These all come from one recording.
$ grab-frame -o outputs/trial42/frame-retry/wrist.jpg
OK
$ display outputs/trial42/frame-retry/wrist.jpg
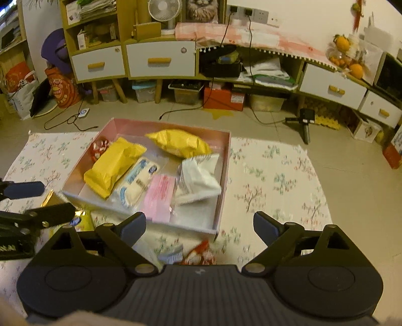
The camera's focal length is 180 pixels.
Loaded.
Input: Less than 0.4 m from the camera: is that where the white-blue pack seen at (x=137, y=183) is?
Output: Yep.
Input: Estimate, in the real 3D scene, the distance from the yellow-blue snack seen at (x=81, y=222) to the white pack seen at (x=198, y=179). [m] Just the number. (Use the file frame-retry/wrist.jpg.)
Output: 0.189
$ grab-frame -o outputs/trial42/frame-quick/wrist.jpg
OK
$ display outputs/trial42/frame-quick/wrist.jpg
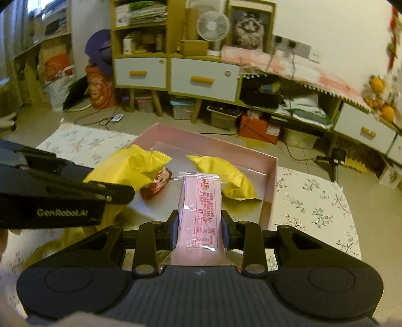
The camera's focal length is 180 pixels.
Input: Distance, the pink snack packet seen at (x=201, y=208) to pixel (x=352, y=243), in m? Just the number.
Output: 0.308
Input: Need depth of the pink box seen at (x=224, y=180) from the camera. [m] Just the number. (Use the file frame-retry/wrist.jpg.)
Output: 0.273
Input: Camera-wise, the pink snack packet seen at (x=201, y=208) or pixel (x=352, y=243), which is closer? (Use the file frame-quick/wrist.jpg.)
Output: pink snack packet seen at (x=201, y=208)
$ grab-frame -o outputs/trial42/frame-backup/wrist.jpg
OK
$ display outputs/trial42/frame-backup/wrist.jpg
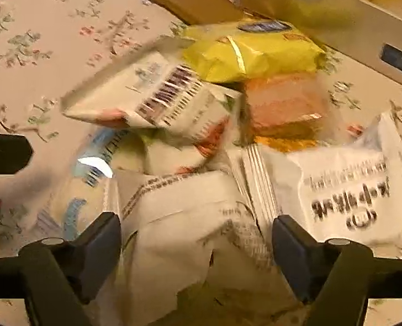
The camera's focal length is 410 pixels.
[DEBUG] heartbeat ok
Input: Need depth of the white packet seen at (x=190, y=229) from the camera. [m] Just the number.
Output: 0.131
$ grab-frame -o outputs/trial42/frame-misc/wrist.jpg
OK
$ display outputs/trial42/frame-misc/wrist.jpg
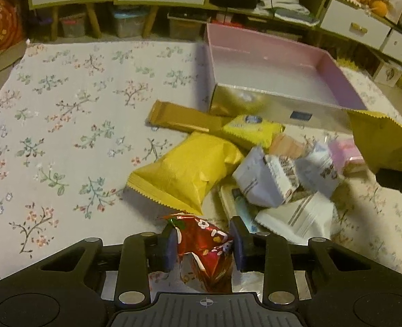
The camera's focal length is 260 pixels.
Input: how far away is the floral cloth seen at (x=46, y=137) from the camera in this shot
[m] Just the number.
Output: 0.266
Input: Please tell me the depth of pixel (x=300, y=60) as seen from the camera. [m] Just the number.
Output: 0.466
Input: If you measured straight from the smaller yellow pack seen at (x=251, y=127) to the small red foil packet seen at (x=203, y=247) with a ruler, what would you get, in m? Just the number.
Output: 0.173
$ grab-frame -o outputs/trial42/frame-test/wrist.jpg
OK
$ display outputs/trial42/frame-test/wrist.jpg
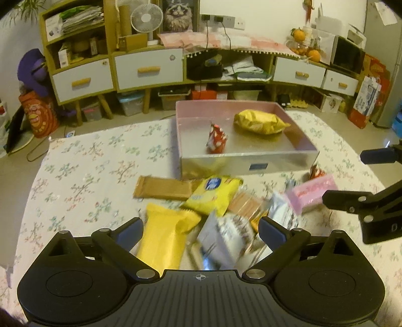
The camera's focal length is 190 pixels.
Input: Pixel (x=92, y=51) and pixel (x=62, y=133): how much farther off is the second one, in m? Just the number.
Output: 0.153
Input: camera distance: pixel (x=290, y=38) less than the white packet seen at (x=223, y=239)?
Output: Nope.
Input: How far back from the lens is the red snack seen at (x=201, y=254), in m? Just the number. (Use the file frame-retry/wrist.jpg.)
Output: 0.212
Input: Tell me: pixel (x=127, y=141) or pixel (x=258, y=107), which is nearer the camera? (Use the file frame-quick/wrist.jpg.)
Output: pixel (x=127, y=141)
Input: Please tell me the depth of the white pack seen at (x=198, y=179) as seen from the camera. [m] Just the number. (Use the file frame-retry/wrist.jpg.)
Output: 0.259
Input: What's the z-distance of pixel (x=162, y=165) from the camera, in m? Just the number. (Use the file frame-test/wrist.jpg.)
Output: 0.327
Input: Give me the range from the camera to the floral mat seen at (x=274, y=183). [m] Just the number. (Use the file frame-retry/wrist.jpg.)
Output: 0.322
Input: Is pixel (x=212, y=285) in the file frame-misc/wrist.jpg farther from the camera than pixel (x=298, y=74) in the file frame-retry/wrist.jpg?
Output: Nope.
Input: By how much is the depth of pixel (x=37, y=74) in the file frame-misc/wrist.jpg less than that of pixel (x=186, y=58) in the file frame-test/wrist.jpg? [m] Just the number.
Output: 0.540
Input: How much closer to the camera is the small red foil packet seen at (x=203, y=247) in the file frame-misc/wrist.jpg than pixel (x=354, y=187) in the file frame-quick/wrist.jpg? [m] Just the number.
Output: 0.672
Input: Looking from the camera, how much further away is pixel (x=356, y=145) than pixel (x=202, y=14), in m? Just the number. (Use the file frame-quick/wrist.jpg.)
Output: 0.168
